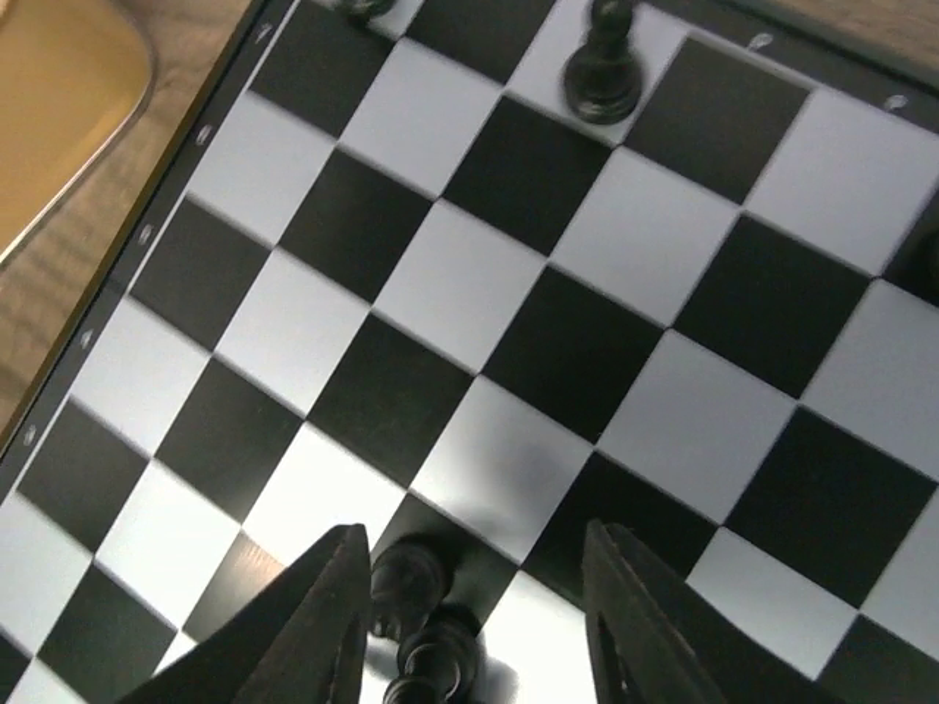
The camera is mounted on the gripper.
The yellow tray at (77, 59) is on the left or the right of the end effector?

Left, no doubt.

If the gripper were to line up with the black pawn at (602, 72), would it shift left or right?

Right.

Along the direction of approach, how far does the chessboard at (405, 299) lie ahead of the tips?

The chessboard at (405, 299): 0.061 meters.

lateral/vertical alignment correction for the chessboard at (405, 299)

Shift it 0.017 meters left and 0.023 meters up.

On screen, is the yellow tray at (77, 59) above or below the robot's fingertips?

In the frame, the yellow tray at (77, 59) is above the robot's fingertips.

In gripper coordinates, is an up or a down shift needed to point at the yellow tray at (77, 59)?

Shift up.

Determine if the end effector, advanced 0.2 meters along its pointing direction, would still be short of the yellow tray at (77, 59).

nope

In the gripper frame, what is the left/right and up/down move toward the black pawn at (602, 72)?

Go 0.026 meters right and 0.074 meters up.

